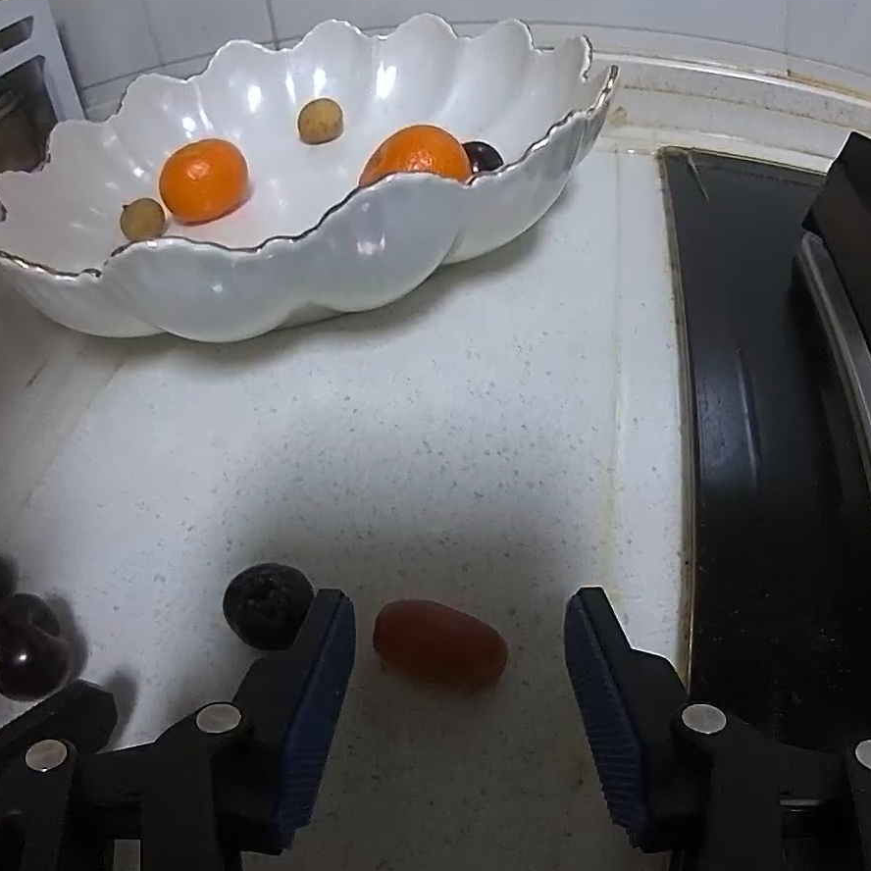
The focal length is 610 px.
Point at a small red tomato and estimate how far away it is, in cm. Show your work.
Position in the image: (441, 641)
Edge pixels: (374, 624), (505, 668)
Span in the image = √((505 - 374)² + (668 - 624)²) = 138 px
Real span ≈ 3.0 cm
Distance from the camera = focal length · real span / span in the image = 610 · 3.0 / 138 = 13.3 cm
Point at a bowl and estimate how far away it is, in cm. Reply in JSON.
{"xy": [294, 277], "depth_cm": 15.3}
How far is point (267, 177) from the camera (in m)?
0.29
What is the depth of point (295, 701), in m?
0.08
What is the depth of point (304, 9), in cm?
32.3
